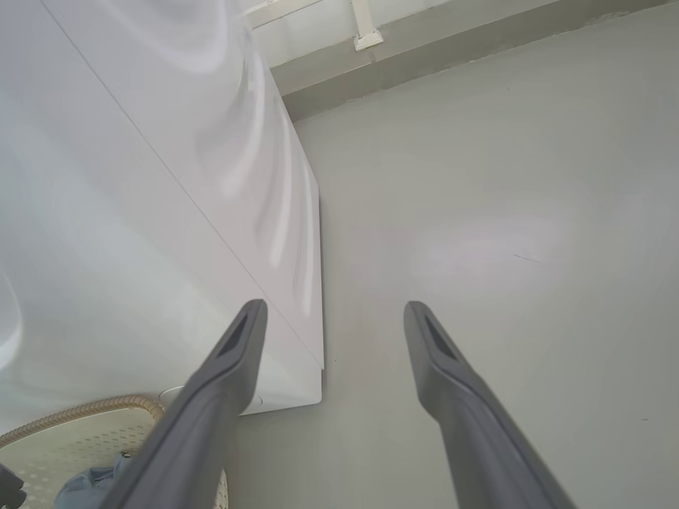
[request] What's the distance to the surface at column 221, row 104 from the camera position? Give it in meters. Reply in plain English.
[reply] It's roughly 0.332 m from the lens.
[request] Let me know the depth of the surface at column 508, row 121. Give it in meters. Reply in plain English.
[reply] The camera is 0.690 m from the surface at column 508, row 121.
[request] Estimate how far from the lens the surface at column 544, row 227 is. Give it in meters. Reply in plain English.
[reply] Close to 0.505 m.
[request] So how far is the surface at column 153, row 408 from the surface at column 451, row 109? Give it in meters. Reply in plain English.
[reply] approx 0.775 m
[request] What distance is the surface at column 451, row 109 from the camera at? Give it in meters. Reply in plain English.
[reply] Maybe 0.779 m.
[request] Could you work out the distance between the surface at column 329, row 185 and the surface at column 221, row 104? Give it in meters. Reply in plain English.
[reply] About 0.406 m apart.
